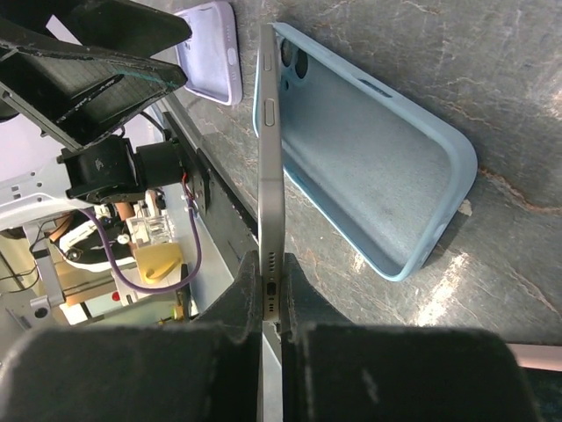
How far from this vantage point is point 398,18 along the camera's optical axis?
13.2 centimetres

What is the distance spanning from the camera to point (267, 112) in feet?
0.403

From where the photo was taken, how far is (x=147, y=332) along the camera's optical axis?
34mm

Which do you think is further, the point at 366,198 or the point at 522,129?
the point at 366,198

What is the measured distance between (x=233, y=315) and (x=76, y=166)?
0.428 meters

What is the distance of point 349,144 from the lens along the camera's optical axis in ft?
0.571

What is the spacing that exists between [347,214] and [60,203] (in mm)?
394

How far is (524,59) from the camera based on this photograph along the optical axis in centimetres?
9.8

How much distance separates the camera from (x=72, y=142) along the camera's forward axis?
8.49 inches

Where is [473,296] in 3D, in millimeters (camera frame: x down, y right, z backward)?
(33, 77, -135)

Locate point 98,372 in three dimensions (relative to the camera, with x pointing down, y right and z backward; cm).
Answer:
(1.5, -1.7, -3.2)

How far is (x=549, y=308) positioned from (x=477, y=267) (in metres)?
0.025

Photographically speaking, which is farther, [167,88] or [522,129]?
[167,88]

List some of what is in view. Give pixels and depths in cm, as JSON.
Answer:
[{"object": "blue case", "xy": [351, 149], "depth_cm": 17.3}]

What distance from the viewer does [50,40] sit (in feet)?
0.601

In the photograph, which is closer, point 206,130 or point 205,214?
point 206,130

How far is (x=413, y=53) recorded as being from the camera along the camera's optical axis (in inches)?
5.11

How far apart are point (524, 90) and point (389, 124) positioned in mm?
55
